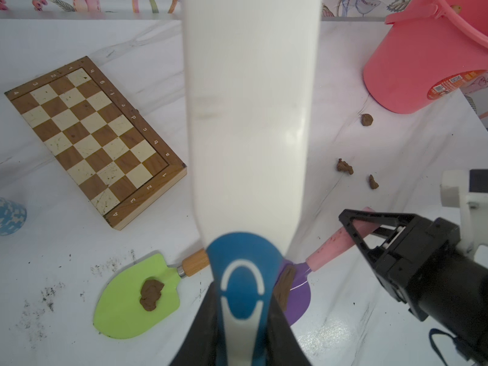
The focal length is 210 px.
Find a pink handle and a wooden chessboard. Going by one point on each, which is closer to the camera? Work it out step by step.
Pink handle: at (339, 243), depth ≈ 24.4 cm
Wooden chessboard: at (117, 159), depth ≈ 28.4 cm
Depths: 24.4 < 28.4
Answer: pink handle
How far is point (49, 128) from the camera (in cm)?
27.7
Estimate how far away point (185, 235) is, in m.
0.297
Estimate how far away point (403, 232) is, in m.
0.185
